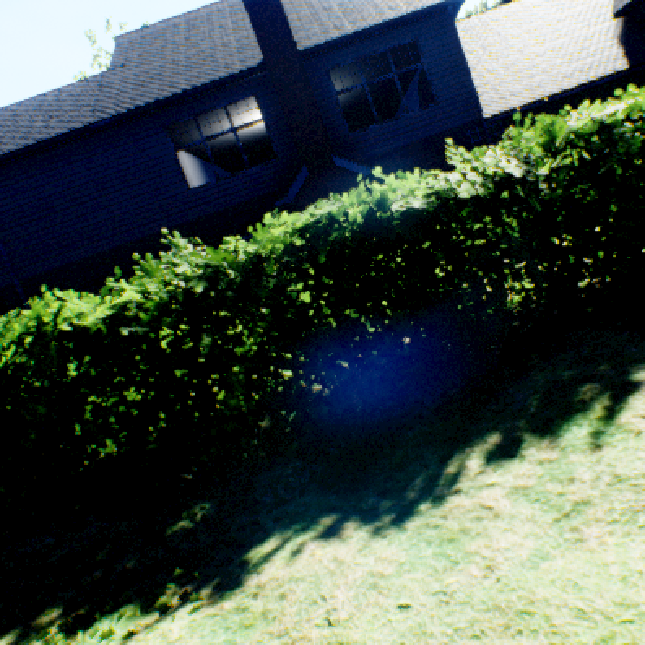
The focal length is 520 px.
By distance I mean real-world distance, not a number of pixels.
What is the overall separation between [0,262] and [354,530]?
15660 mm

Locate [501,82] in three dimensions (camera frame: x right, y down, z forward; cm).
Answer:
(565, -759, 1530)

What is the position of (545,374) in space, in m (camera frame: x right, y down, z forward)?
(2.17, 0.50, 4.94)

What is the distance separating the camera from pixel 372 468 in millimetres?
4994

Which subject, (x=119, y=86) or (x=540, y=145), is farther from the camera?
(x=119, y=86)

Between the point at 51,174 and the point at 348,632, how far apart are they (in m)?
15.9

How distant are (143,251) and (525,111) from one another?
12.0m

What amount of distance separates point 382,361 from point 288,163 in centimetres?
1076

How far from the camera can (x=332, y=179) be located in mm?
14602

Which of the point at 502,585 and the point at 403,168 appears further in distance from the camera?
the point at 403,168

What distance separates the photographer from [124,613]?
4.52m

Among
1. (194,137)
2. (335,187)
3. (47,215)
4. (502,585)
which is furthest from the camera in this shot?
(194,137)

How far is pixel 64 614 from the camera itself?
4.87 meters

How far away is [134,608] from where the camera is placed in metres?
4.56

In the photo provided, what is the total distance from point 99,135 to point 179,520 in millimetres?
13059

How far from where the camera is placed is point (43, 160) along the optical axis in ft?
50.7

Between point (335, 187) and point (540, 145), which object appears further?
point (335, 187)

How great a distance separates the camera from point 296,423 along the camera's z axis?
6154 mm

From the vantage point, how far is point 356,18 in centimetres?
1467

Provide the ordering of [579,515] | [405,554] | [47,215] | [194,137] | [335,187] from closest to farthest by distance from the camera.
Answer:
1. [579,515]
2. [405,554]
3. [335,187]
4. [47,215]
5. [194,137]

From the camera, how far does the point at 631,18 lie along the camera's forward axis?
15472 mm

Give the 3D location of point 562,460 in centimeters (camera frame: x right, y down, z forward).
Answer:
(183, 104, 389)

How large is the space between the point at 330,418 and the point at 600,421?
3183mm
